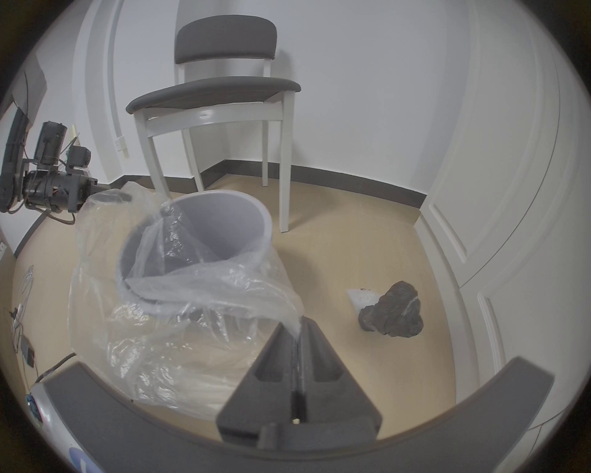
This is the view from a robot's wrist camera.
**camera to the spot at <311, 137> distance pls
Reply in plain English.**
Roughly 69.5 cm.

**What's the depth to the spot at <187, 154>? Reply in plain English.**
58.1 cm or so.

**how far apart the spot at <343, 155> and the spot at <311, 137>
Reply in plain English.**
approx 17.9 cm

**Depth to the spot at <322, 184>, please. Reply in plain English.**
The spot at <322, 184> sits about 84.4 cm away.

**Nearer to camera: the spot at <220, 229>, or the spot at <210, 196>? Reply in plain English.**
The spot at <210, 196> is closer to the camera.

